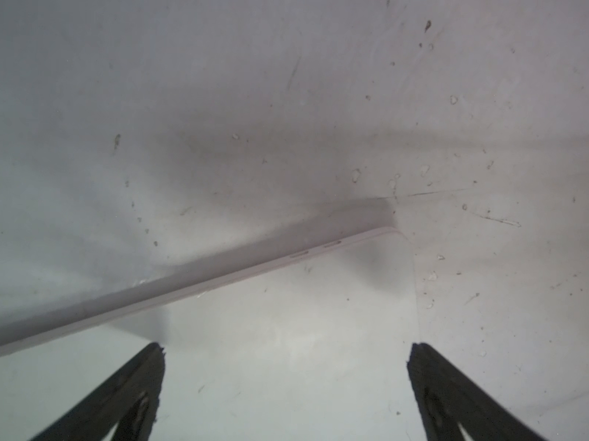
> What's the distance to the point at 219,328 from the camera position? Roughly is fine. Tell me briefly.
About 0.11m from the camera.
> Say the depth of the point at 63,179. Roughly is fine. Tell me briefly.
Its depth is about 0.09m.
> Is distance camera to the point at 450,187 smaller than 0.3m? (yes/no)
Yes
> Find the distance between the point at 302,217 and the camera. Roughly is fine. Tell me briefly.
Roughly 0.11m from the viewpoint.
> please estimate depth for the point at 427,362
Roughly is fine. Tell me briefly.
About 0.09m from the camera.
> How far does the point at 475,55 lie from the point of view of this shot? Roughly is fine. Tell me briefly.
The camera is 0.10m from the point at 475,55.
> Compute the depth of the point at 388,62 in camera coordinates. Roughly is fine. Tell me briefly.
Roughly 0.10m from the viewpoint.
